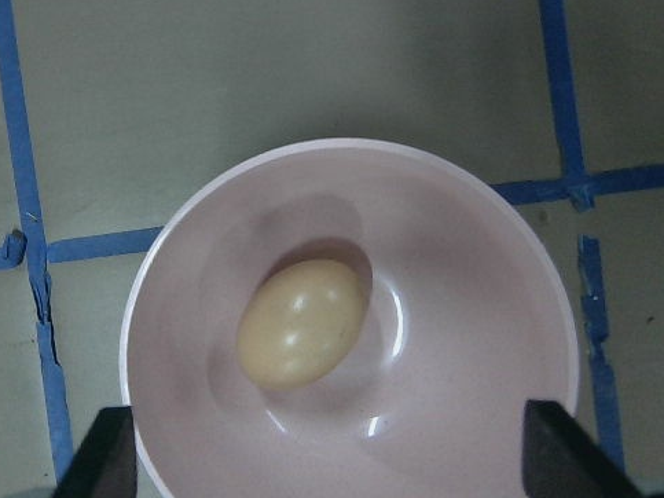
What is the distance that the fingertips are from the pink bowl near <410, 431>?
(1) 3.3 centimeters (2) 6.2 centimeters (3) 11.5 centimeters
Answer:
3
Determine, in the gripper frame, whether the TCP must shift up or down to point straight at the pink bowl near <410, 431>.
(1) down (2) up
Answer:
1
